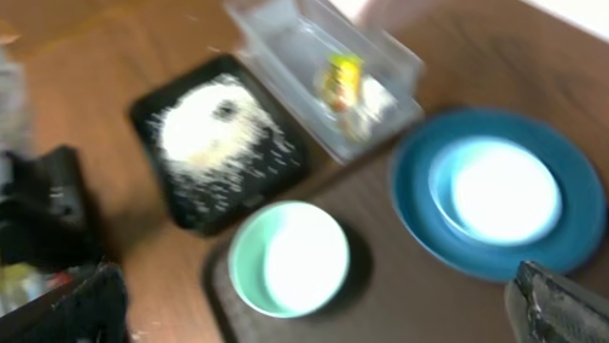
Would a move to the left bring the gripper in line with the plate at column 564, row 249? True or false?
False
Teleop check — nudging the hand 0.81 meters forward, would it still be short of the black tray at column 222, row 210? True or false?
False
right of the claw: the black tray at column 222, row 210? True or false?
False
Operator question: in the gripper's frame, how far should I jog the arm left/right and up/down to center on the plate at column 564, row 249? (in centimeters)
23.7 centimeters right, 16.3 centimeters down
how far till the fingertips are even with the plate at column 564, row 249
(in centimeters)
Roughly 22.4 centimeters
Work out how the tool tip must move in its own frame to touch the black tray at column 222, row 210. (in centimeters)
11.4 centimeters left, 20.1 centimeters down, 34.8 centimeters forward
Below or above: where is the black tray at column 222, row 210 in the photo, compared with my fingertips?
Above
